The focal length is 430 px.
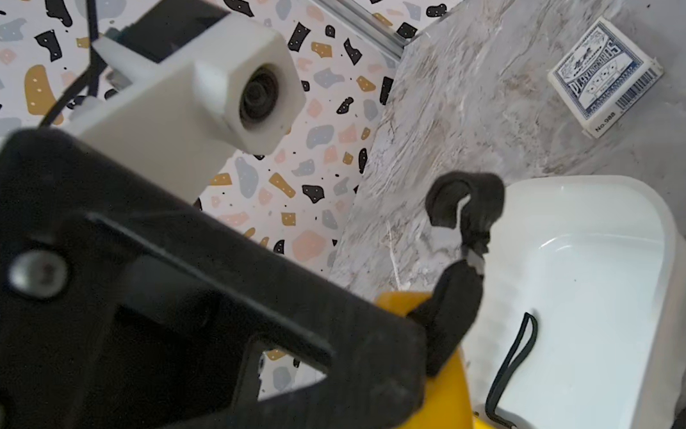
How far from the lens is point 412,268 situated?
20.49 inches

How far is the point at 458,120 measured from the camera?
0.550 meters

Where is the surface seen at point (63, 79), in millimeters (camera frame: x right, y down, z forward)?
(-383, -176, 705)

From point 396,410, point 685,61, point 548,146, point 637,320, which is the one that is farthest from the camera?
point 548,146

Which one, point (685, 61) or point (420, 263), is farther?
point (420, 263)

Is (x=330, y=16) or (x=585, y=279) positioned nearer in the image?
(x=585, y=279)

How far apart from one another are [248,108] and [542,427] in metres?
0.278

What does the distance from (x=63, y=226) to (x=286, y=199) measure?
732 mm

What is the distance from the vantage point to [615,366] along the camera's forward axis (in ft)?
0.819

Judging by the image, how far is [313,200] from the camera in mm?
823

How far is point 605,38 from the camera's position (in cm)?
33.9

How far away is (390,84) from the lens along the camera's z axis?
0.890m

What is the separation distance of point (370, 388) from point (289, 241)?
0.748 m

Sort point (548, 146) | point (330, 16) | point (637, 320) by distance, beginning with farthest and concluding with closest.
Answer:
point (330, 16) → point (548, 146) → point (637, 320)

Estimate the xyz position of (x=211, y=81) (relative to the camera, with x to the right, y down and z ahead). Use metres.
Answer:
(-0.036, -0.035, 0.135)

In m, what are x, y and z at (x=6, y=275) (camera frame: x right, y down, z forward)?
(-0.049, 0.009, 0.075)

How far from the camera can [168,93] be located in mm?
131

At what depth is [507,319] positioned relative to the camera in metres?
0.344

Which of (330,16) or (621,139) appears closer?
(621,139)

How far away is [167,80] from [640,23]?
379mm

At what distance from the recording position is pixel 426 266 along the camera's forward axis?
494 millimetres

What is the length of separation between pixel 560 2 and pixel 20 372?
1.722 feet

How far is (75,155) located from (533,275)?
335mm
